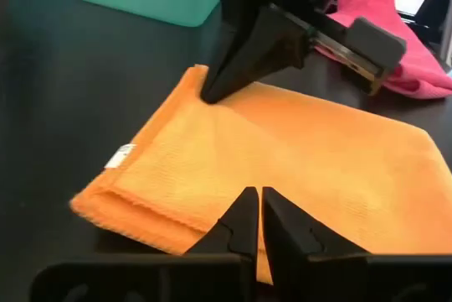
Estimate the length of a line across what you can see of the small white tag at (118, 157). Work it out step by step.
Actual size ≈ 1.7 cm
Endpoints: (110, 168), (129, 144)
Size in pixels = √((129 - 110)² + (168 - 144)²) = 31 px
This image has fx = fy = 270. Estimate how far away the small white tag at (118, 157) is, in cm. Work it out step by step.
Distance from the camera = focal length × actual size / size in pixels = 270 × 1.7 / 31 = 14.8 cm
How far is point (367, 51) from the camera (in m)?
0.147
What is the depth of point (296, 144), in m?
0.184
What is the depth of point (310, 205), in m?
0.151
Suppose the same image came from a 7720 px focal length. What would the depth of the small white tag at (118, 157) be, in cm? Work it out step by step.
Distance from the camera = focal length × actual size / size in pixels = 7720 × 1.7 / 31 = 423.4 cm
